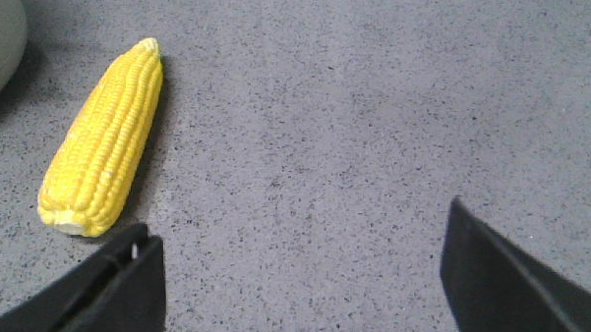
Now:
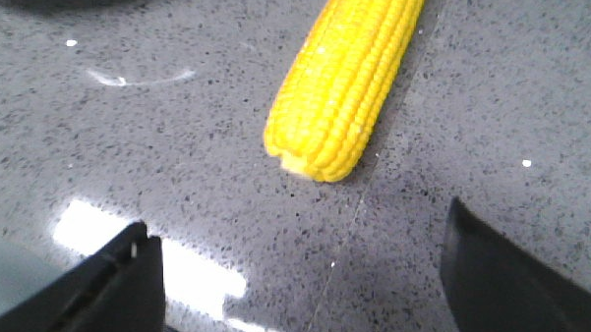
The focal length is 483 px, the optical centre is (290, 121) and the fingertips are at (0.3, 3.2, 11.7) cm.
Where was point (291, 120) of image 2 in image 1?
[53, 184]
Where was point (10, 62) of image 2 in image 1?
out of view
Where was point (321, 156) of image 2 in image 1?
[79, 199]
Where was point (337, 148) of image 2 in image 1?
[92, 190]
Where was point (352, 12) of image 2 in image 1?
[93, 107]
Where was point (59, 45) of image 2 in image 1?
out of view
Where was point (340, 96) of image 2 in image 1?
[89, 156]
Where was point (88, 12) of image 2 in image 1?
out of view
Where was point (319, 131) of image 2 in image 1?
[73, 181]
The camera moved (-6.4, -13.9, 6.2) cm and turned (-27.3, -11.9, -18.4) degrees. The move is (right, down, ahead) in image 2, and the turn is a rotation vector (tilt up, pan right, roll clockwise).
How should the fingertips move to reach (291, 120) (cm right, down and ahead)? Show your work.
Match in image 1: (53, 184)
Lens distortion: small
Without the rotation = (53, 184) rotated by (27.3, 11.9, 18.4) degrees = (183, -111)
Disparity in y = -111 - 120 = -231 px
Pixels from centre = -111 - 121 = -232 px
Depth = (focal length * move down - pixels from centre * move ahead) / disparity = (483 * (-13.9) - (-232) * 6.2) / (-231) = (-6713.7 - (-1438.4)) / (-231) = -5275.3 / (-231) = 22.8 cm
Right of the camera = (x - centre x) * depth / focal length = (291 - 290) * 22.8 / 483 = 0.0 cm
Down from the camera = (y - centre y) * depth / focal length = (120 - 121) * 22.8 / 483 = 0.0 cm
Offset = (right, down, depth) - fingertips = (0.0, 0.0, 22.8) - (0.3, 3.2, 11.7) = (-0.3, -3.2, 11.1) cm
Would closing now pinch that exact spot? no
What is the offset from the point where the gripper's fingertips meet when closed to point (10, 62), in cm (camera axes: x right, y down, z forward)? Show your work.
Match in image 1: out of view, so can't triangulate
Depth by eye ~ 28.7 cm
Right of the camera = (x - centre x) * depth / focal length = (10 - 290) * 28.7 / 483 = -16.6 cm
Down from the camera = (y - centre y) * depth / focal length = (62 - 121) * 28.7 / 483 = -3.5 cm
Offset = (right, down, depth) - fingertips = (-16.6, -3.5, 28.7) - (0.3, 3.2, 11.7) = (-16.9, -6.7, 17.0) cm
Would closing now pinch that exact spot? no
